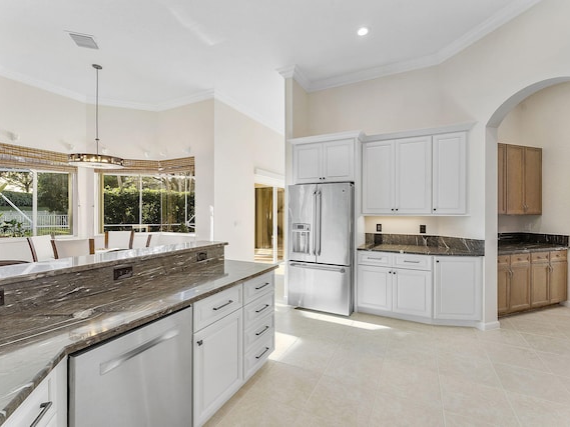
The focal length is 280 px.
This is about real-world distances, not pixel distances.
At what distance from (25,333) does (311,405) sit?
173cm

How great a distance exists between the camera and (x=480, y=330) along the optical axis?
124 inches

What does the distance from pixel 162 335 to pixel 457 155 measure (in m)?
3.54

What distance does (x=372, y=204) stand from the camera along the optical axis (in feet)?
12.5

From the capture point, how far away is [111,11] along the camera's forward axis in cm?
304

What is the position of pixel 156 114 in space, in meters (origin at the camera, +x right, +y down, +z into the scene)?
(-2.56, -1.99, 5.73)

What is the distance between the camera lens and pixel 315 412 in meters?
1.92

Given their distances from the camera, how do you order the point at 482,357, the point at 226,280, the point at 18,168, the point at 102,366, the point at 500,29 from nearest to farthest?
the point at 102,366 → the point at 226,280 → the point at 482,357 → the point at 500,29 → the point at 18,168

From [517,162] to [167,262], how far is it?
472 centimetres

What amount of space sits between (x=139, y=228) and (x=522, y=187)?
6624 mm

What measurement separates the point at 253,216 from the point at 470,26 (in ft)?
15.3

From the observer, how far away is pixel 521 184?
3.95 meters

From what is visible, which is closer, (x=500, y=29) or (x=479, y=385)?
(x=479, y=385)

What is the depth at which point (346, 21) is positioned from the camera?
10.2 ft

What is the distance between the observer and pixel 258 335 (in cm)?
230

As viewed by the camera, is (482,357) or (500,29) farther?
(500,29)

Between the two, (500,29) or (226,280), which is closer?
(226,280)

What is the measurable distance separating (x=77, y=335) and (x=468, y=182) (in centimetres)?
382

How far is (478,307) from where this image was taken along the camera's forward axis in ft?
10.4

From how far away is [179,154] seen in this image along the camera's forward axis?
546 centimetres

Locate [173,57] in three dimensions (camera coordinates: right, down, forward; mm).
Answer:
(-1539, -2176, 3958)

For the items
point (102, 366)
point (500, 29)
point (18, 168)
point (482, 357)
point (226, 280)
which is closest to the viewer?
point (102, 366)

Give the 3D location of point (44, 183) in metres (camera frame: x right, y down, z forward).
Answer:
(-4.20, -0.53, 5.06)
